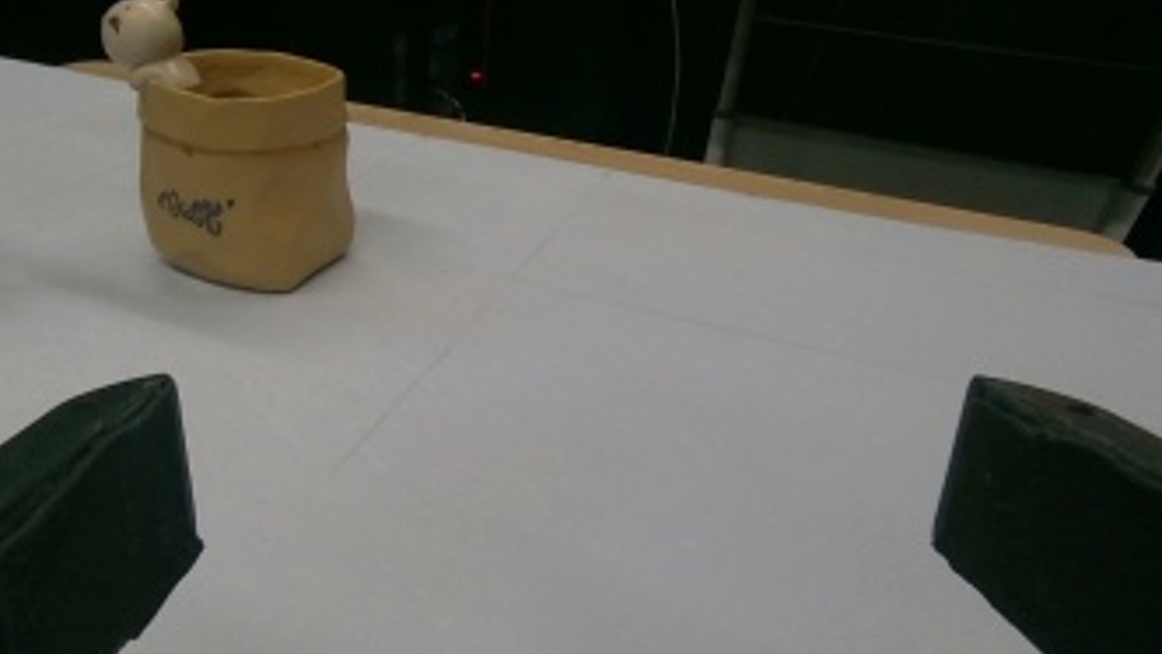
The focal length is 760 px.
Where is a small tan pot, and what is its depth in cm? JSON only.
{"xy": [246, 194], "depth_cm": 27.9}
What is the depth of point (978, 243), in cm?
36.9
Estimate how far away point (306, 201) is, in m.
0.29
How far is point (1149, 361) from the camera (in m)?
0.28
